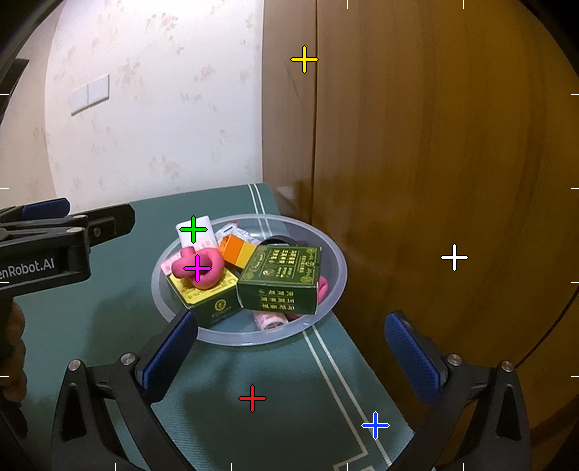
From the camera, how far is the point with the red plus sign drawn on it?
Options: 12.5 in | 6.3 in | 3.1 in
6.3 in
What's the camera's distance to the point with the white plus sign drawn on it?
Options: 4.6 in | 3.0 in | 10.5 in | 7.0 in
4.6 in
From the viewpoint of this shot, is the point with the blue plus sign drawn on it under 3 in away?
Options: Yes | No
No
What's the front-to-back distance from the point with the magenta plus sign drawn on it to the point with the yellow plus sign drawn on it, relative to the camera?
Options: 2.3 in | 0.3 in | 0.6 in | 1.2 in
2.3 in
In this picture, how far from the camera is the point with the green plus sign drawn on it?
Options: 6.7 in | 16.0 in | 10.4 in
10.4 in
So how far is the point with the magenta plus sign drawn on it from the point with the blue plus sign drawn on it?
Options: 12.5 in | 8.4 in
8.4 in
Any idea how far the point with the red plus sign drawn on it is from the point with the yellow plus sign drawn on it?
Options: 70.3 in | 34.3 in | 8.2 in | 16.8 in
16.8 in
